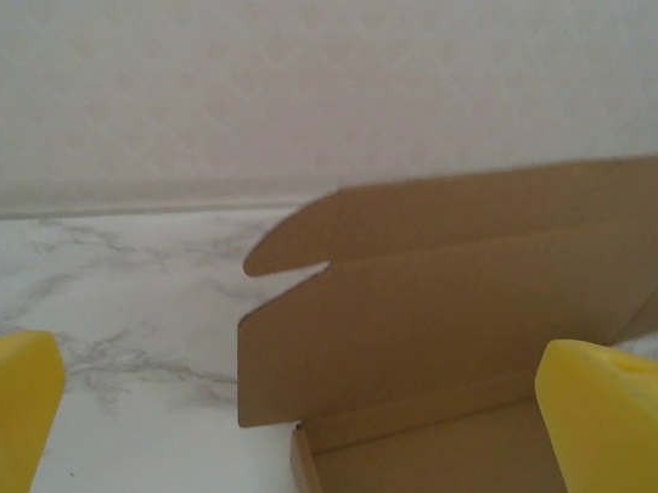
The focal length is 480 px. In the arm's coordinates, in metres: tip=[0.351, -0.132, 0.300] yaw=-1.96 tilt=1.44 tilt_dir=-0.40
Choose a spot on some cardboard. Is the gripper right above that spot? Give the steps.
Cardboard: pixel (401, 354)
Going straight down, the gripper lands: below the picture
Offset right in the picture ~ 0.077 m
Offset up in the picture ~ 0.132 m
Picture right, in the arm's axes = (cos(yaw), sin(yaw)) = (cos(-1.96), sin(-1.96)) = (-0.379, -0.925)
Picture up, in the arm's axes = (-sin(yaw), cos(yaw)) = (0.925, -0.379)
Move = offset right * picture right + offset up * picture up = 0.077 * (-0.379, -0.925) + 0.132 * (0.925, -0.379) = (0.093, -0.121) m
New position = tip + move = (0.351, -0.132) + (0.093, -0.121) = (0.444, -0.253) m
Length of the move = sqrt(0.093**2 + (-0.121)**2) = 0.153 m
Lined up (within 0.02 m)? 0.153 >= 0.02, so no
